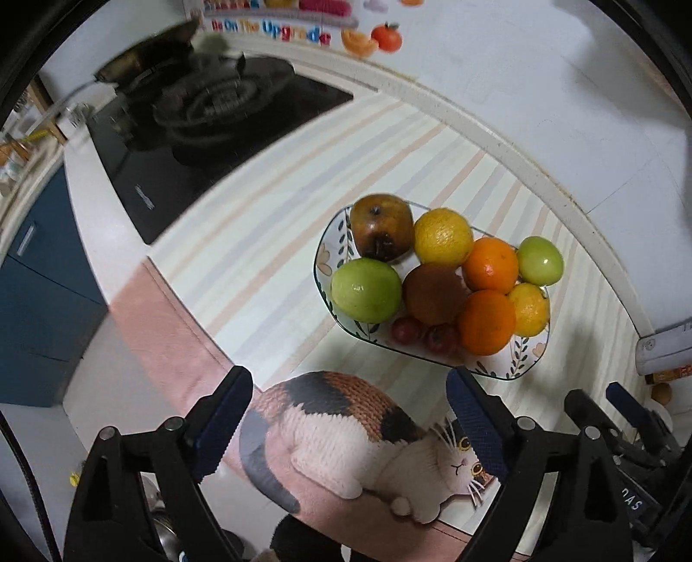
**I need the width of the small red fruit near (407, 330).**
0.028 m.

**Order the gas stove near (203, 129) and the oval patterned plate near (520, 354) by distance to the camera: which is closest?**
The oval patterned plate.

